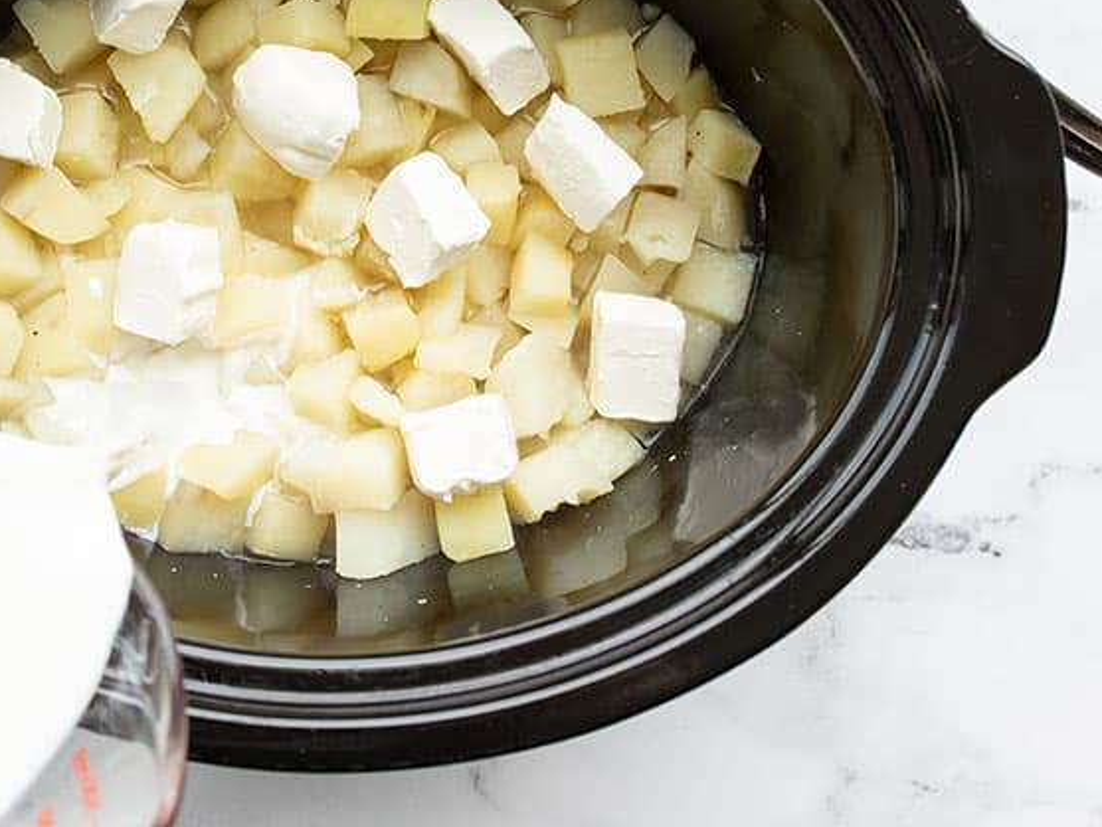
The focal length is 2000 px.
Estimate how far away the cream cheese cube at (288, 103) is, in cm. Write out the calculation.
Opposite edges: (297, 46), (297, 177)
Real span ~ 3.4 cm
Span in the image = 177 - 46 = 131 px
Distance = focal length * real span / span in the image = 2000 * 3.4 / 131 = 51.9 cm
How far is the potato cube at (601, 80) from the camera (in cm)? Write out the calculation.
Opposite edges: (591, 34), (606, 118)
Real span ~ 2.3 cm
Span in the image = sqrt((606 - 591)**2 + (118 - 34)**2) = 85 px
Distance = focal length * real span / span in the image = 2000 * 2.3 / 85 = 54.1 cm
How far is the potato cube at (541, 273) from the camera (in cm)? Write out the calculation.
Opposite edges: (536, 233), (536, 321)
Real span ~ 2.4 cm
Span in the image = 321 - 233 = 88 px
Distance = focal length * real span / span in the image = 2000 * 2.4 / 88 = 54.5 cm
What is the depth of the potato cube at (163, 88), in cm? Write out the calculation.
Opposite edges: (116, 51), (167, 143)
Real span ~ 2.8 cm
Span in the image = sqrt((167 - 116)**2 + (143 - 51)**2) = 105 px
Distance = focal length * real span / span in the image = 2000 * 2.8 / 105 = 53.3 cm
